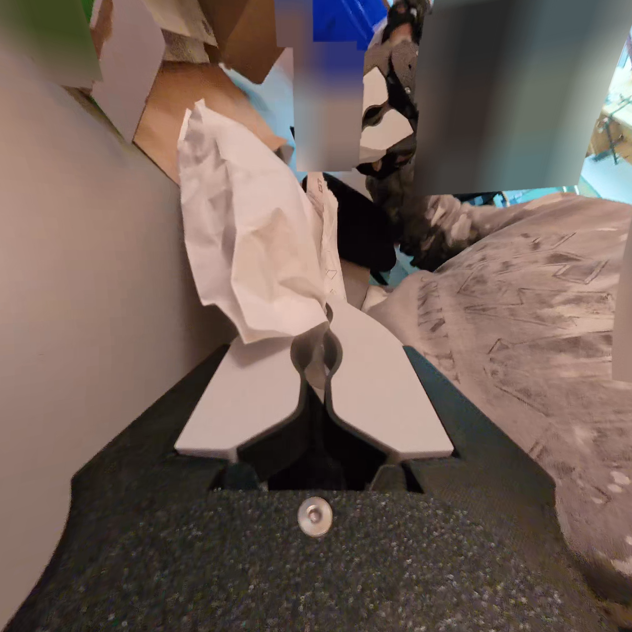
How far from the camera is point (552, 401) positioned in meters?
0.20

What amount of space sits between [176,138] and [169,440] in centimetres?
26.8

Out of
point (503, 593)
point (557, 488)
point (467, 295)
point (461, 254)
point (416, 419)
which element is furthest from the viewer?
point (461, 254)

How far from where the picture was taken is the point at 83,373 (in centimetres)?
14.6

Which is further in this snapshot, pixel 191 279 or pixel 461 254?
pixel 461 254

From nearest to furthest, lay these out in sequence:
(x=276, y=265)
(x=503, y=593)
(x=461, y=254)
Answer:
(x=503, y=593), (x=276, y=265), (x=461, y=254)

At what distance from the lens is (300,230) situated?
113 millimetres

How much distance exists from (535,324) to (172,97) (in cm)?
37.2

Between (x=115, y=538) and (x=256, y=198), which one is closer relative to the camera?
(x=115, y=538)

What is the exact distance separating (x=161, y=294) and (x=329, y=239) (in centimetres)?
11.7

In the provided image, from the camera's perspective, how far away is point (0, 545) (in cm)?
10.9

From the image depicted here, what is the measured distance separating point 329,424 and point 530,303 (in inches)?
10.15

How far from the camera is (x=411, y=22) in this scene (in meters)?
0.29

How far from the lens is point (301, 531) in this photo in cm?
4.7

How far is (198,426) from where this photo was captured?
6.8cm

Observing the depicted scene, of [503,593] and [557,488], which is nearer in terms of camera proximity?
[503,593]

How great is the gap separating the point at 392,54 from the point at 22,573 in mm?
400

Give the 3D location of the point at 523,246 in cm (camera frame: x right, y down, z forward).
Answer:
(21.7, -7.3, 29.7)

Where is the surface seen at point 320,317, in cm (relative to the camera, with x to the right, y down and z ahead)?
(0.2, 0.0, 10.9)

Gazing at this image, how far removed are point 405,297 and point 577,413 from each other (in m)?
0.18

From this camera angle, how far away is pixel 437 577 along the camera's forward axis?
0.04 meters

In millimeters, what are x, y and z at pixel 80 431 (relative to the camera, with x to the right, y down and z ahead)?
(-111, 55, 137)

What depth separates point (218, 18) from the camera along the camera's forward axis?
296 millimetres
